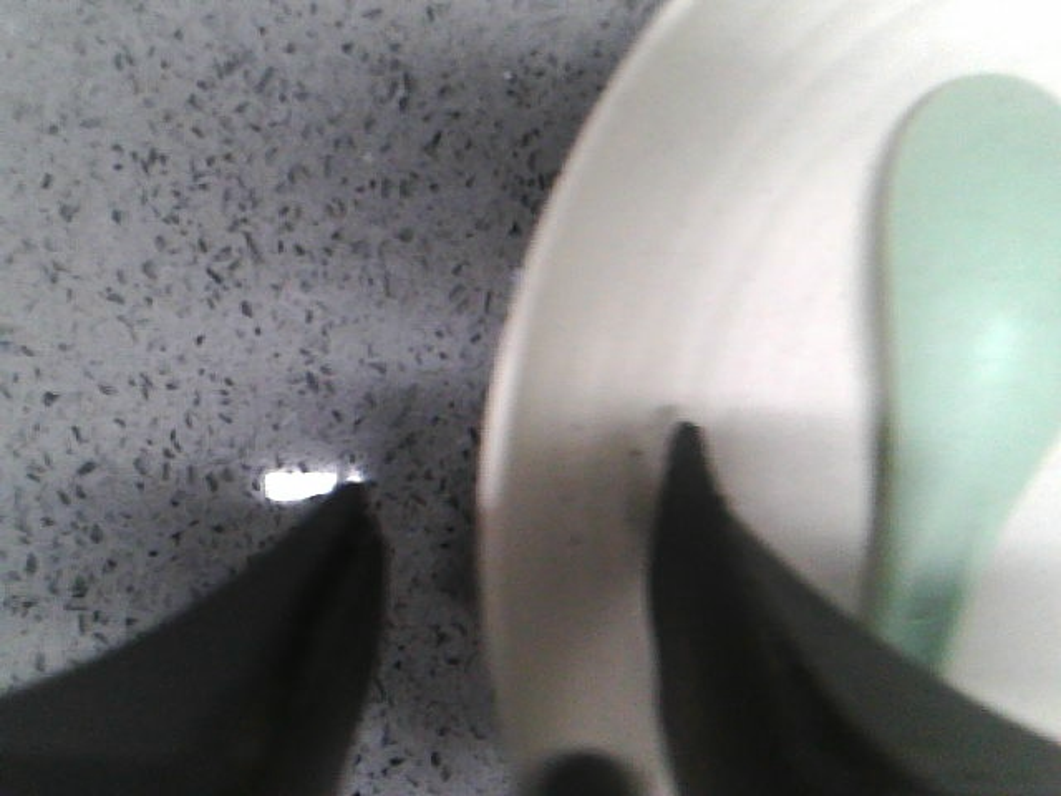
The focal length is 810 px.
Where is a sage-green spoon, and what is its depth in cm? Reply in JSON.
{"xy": [970, 236], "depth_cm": 12.5}
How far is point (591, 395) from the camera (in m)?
0.117
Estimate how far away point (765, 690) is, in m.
0.080
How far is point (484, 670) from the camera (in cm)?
13.7
